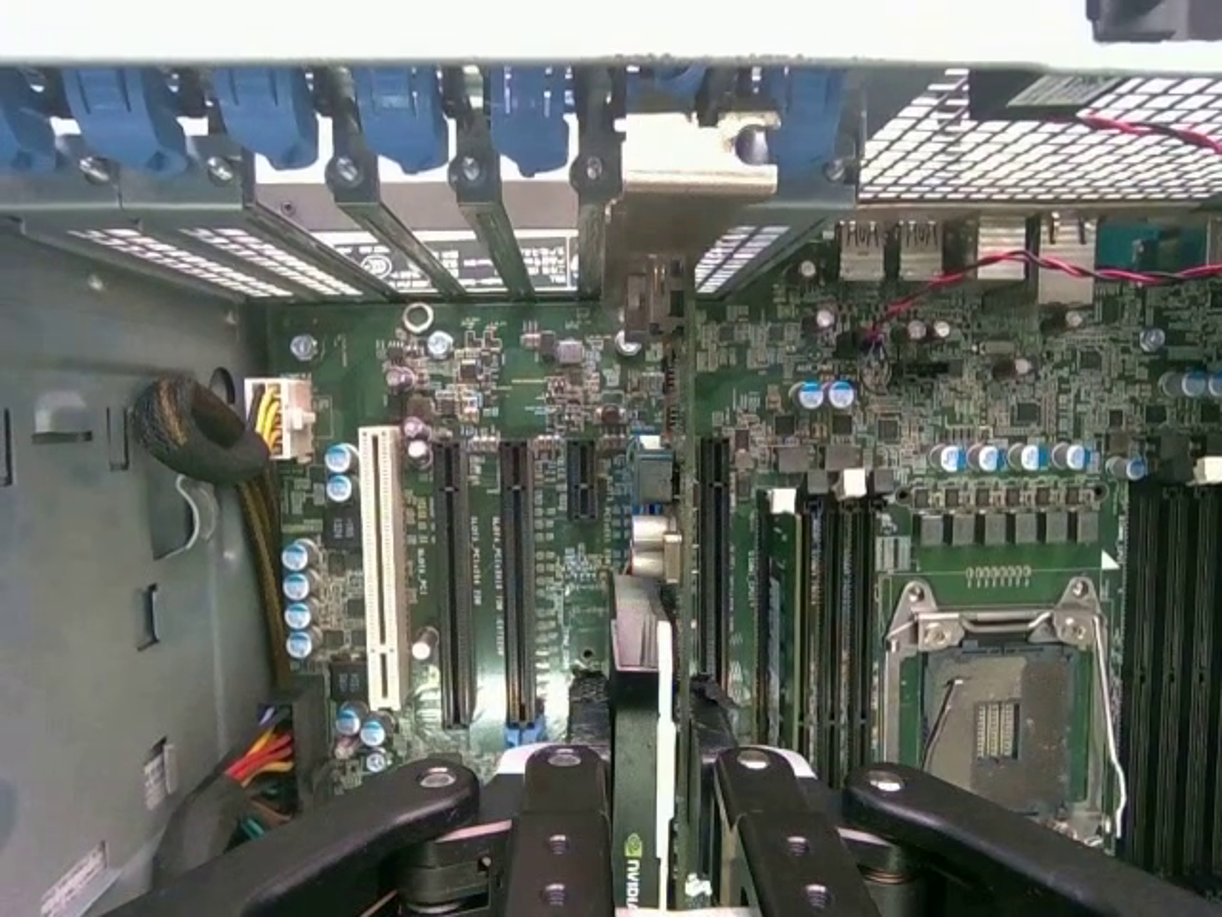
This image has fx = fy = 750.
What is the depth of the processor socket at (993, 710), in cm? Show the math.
Physical span ≈ 7.6 cm
Endpoints: (886, 712), (1109, 709)
Apparent span = sqrt((1109 - 886)^2 + (712 - 709)^2) = 223 px
Distance = focal length * physical span / apparent span = 750 * 7.6 / 223 = 25.6 cm
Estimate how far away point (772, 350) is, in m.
0.237
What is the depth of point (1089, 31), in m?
0.087
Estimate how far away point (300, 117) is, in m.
0.112
